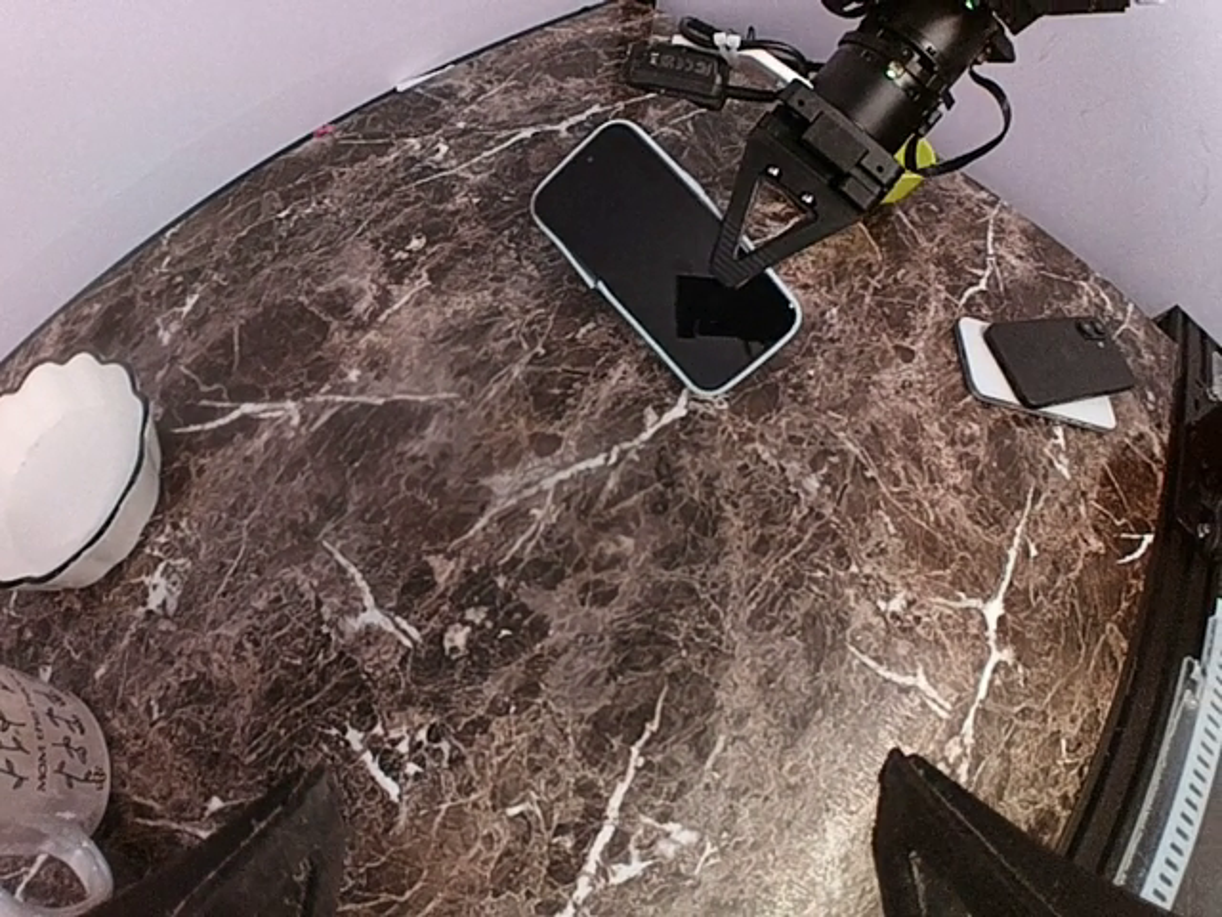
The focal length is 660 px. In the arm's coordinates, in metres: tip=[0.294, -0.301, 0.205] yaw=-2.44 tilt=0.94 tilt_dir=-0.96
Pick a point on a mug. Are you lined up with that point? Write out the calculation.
Mug: pixel (48, 717)
Where the gripper would land if lowered straight down: (558, 803)
Offset right in the picture ≈ -0.225 m
Offset up in the picture ≈ 0.004 m
Picture right, in the arm's axes = (cos(yaw), sin(yaw)) = (cos(-2.44), sin(-2.44)) = (-0.764, -0.645)
Picture up, in the arm's axes = (-sin(yaw), cos(yaw)) = (0.645, -0.764)
Move = offset right · picture right + offset up · picture up = -0.225 · (-0.764, -0.645) + 0.004 · (0.645, -0.764) = (0.174, 0.142) m
New position = tip + move = (0.294, -0.301) + (0.174, 0.142) = (0.468, -0.159) m
Distance to move = √(0.174² + 0.142²) = 0.225 m
Lined up (within 0.02 m)? 0.225 ≥ 0.02, so no
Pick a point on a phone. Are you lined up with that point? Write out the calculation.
Phone: pixel (625, 214)
Where the gripper would land if lowered straight down: (558, 803)
Offset right in the picture ≈ 0.027 m
Offset up in the picture ≈ 0.283 m
Picture right, in the arm's axes = (cos(yaw), sin(yaw)) = (cos(-2.44), sin(-2.44)) = (-0.764, -0.645)
Picture up, in the arm's axes = (-sin(yaw), cos(yaw)) = (0.645, -0.764)
Move = offset right · picture right + offset up · picture up = 0.027 · (-0.764, -0.645) + 0.283 · (0.645, -0.764) = (0.162, -0.234) m
New position = tip + move = (0.294, -0.301) + (0.162, -0.234) = (0.456, -0.535) m
Distance to move = √(0.162² + (-0.234)²) = 0.285 m
Lined up (within 0.02 m)? 0.285 ≥ 0.02, so no
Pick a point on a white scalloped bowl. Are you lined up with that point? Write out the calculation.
White scalloped bowl: pixel (79, 438)
Where the gripper would land if lowered straight down: (558, 803)
Offset right in the picture ≈ -0.286 m
Offset up in the picture ≈ 0.162 m
Picture right, in the arm's axes = (cos(yaw), sin(yaw)) = (cos(-2.44), sin(-2.44)) = (-0.764, -0.645)
Picture up, in the arm's axes = (-sin(yaw), cos(yaw)) = (0.645, -0.764)
Move = offset right · picture right + offset up · picture up = -0.286 · (-0.764, -0.645) + 0.162 · (0.645, -0.764) = (0.323, 0.061) m
New position = tip + move = (0.294, -0.301) + (0.323, 0.061) = (0.617, -0.240) m
Distance to move = √(0.323² + 0.061²) = 0.329 m
Lined up (within 0.02 m)? 0.329 ≥ 0.02, so no
